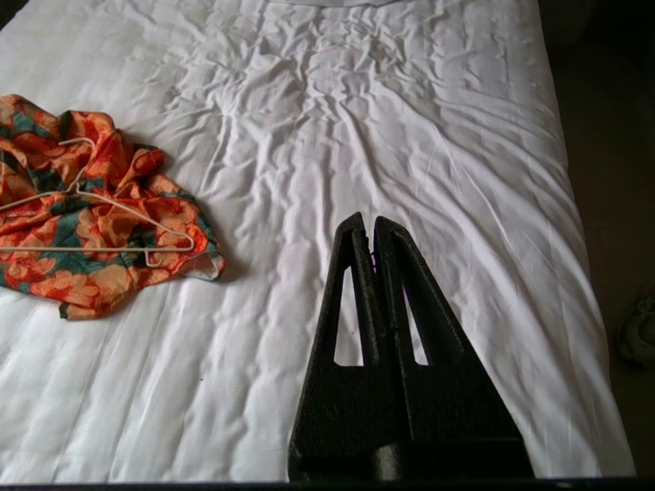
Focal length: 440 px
Operator: I want to know how far point x=5, y=224 is from the camera. Tell me briefly.
Robot: I'd estimate 26.2 inches.
Operator: How far is point x=20, y=226 from point x=2, y=385? Tell me briefly.
Robot: It's about 9.3 inches.
Operator: Could you work out the distance between point x=5, y=224 and point x=501, y=221? Tell me briefly.
Robot: Around 29.1 inches.
Operator: Estimate, in the real 3D scene, the distance from point x=87, y=262 to point x=385, y=155. Tell me briefly.
Robot: About 18.7 inches.
